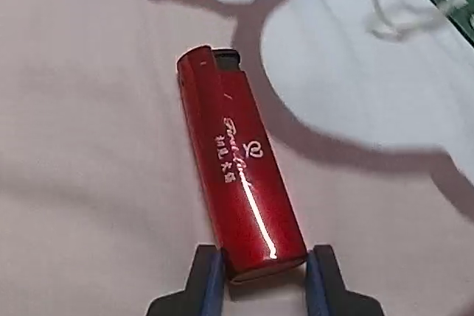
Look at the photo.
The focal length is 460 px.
Input: After releasing the red lighter seen at (251, 211), which way in the camera image should the wrist move to get to the green clip seen at (472, 18), right or left?
Output: Right.
Input: If the photo is cropped starting at the lower edge, would the red lighter seen at (251, 211) be removed before the green clip seen at (472, 18)?
Output: Yes.
Input: If a lamp at the camera lit two equally pale objects, which would get less light, the green clip seen at (472, 18) or the red lighter seen at (251, 211)?
Output: The green clip.
Input: Which would a vertical shutter slit moving right-to-left across the frame expose last, the red lighter seen at (251, 211) or the green clip seen at (472, 18)?
Output: The red lighter.
